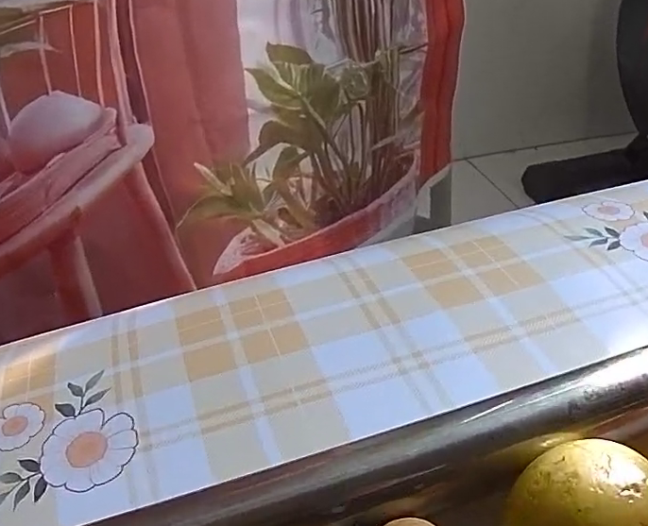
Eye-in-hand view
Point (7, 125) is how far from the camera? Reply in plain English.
The camera depth at point (7, 125) is 46.6 cm.
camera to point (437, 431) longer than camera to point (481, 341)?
No.
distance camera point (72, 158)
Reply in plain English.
Relative to the camera, point (72, 158) sits at a depth of 52.1 cm.
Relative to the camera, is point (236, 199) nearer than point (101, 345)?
No.
